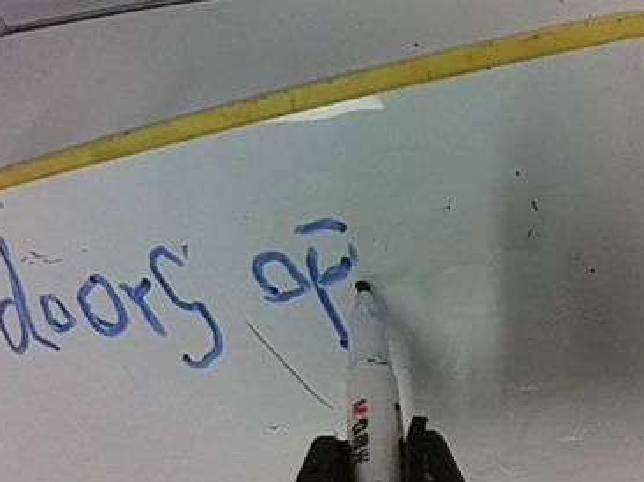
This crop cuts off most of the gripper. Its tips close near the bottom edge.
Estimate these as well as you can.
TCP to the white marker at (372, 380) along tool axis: 1.8 cm
